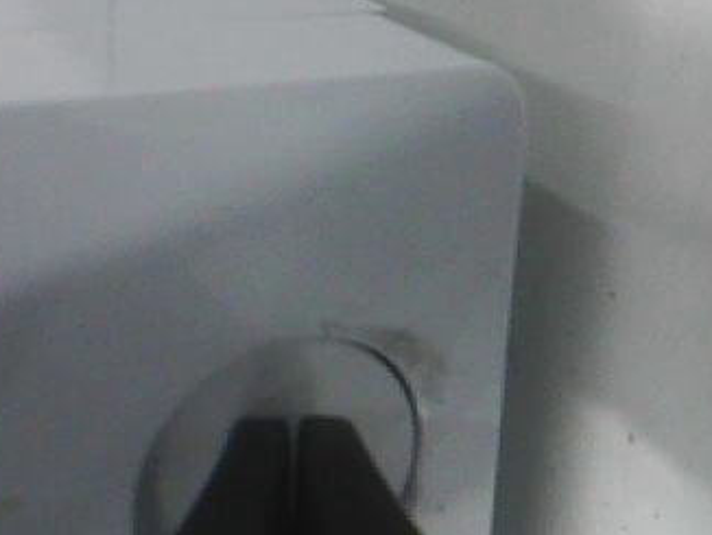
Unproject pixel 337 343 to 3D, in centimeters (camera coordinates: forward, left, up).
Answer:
(12.0, 0.2, -0.8)

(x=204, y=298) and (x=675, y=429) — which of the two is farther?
(x=675, y=429)

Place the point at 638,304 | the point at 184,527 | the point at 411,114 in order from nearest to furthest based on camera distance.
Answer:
the point at 184,527, the point at 411,114, the point at 638,304

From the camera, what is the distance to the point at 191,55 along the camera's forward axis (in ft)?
0.383

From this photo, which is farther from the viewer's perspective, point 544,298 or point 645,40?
point 544,298

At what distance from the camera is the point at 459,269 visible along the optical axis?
0.409ft

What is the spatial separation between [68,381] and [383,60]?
4.7cm

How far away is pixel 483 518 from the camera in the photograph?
141mm

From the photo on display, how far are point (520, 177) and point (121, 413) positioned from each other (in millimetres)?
51

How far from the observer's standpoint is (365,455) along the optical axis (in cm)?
10.9

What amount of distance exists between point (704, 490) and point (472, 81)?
5.4 cm

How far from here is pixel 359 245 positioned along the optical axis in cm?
11.7

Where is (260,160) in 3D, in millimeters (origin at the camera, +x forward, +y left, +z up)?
(108, 9, 11)

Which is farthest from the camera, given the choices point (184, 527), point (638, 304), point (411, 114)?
point (638, 304)

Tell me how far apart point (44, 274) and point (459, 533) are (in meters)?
0.065

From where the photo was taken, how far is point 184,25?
0.132m

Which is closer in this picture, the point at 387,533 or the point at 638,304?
the point at 387,533

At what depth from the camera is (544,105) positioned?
0.482 ft

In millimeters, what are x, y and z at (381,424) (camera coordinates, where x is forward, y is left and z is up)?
(127, -3, -18)

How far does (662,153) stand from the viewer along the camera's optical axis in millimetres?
127

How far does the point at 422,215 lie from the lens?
12.0 cm

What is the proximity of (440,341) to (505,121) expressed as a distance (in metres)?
0.026

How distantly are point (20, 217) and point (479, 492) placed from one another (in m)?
0.069
